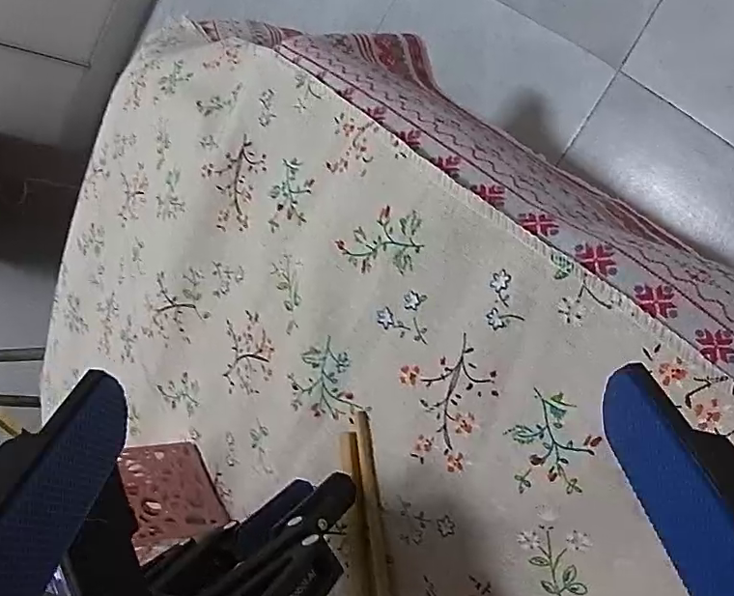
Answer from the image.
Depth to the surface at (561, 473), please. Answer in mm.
216 mm

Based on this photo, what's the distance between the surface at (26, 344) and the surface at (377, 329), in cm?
97.6 cm

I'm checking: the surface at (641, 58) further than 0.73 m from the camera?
nope

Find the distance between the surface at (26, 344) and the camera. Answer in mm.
1007 mm

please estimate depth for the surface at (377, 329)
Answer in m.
0.286 m

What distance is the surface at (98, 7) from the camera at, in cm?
103.8 cm

